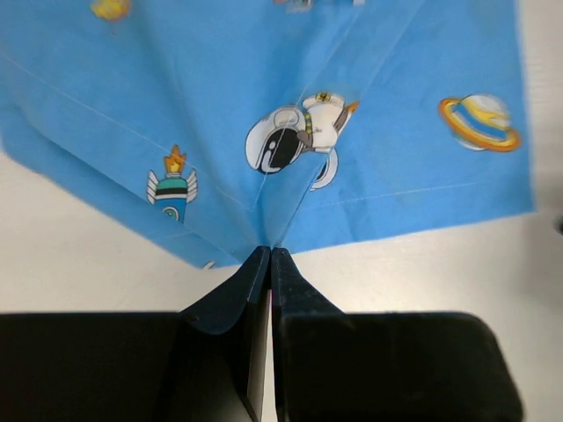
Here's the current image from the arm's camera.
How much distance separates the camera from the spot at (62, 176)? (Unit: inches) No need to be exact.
10in
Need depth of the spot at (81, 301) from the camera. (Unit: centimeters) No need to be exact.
26cm
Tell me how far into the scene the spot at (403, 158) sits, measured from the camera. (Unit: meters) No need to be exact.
0.23m
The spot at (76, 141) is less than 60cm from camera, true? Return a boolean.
true
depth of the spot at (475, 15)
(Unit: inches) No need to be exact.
9in
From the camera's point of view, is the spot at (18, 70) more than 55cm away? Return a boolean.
false
